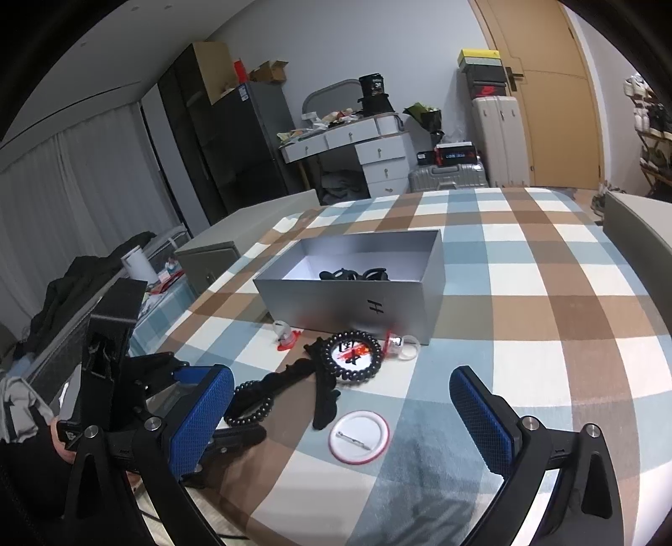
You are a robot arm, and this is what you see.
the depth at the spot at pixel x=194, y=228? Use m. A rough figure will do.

2.8 metres.

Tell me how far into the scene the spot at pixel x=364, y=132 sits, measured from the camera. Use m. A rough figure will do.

1.5 metres.

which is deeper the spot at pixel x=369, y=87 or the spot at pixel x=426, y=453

The spot at pixel x=369, y=87.

